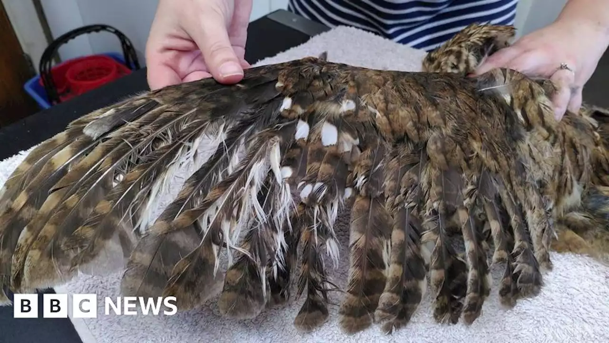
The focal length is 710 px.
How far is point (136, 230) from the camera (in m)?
0.946
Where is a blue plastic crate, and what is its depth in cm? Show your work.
Location: (40, 90)
Edge pixels: (29, 94), (122, 56)
Size in the image = sqrt((122 - 29)^2 + (94 - 56)^2) = 100 px
Actual size ≈ 26.1 cm
Distance = focal length * actual size / size in the image = 710 * 26.1 / 100 = 185.3 cm
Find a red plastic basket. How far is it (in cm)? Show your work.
Location: (86, 74)
Edge pixels: (41, 84), (126, 66)
Size in the image = sqrt((126 - 41)^2 + (84 - 66)^2) = 87 px
Actual size ≈ 23.8 cm
Distance = focal length * actual size / size in the image = 710 * 23.8 / 87 = 194.2 cm
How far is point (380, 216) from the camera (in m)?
0.973
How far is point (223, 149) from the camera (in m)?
0.987
